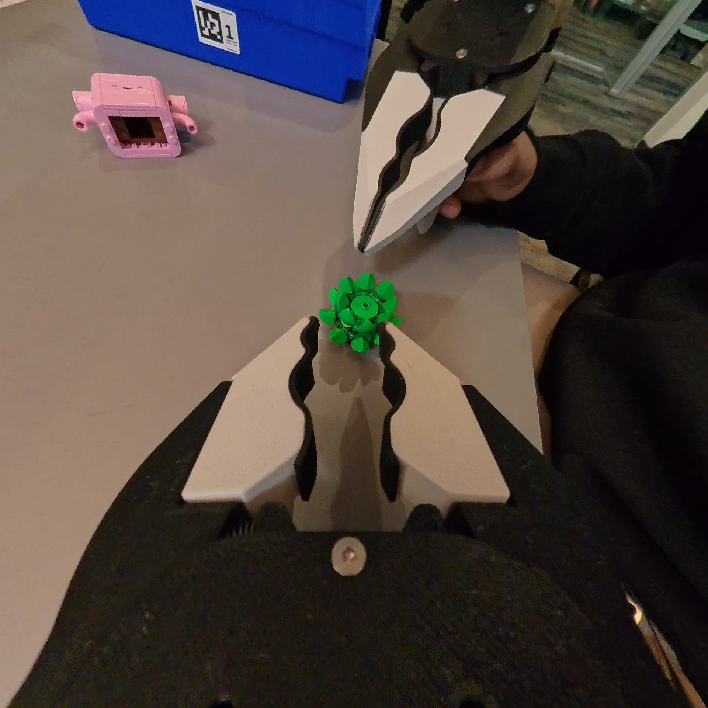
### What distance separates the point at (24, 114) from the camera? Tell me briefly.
0.229 m.

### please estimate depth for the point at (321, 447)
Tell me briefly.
0.161 m or so.

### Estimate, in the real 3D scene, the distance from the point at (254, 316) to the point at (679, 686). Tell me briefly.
The distance is about 0.322 m.

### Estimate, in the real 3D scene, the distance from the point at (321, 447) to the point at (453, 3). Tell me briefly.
Roughly 0.252 m in a straight line.

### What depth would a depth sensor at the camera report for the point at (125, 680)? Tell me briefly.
Its depth is about 0.038 m.

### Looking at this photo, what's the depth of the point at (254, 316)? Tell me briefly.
Its depth is about 0.189 m.

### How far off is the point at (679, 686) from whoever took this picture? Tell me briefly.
Roughly 0.165 m.

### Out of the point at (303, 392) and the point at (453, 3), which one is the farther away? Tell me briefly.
the point at (453, 3)

